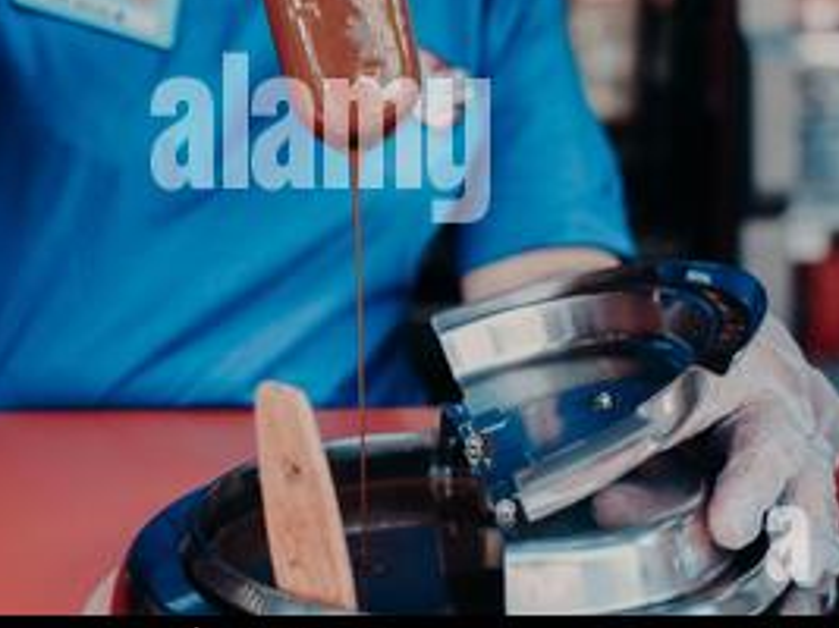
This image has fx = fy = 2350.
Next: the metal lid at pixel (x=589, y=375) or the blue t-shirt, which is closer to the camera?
the metal lid
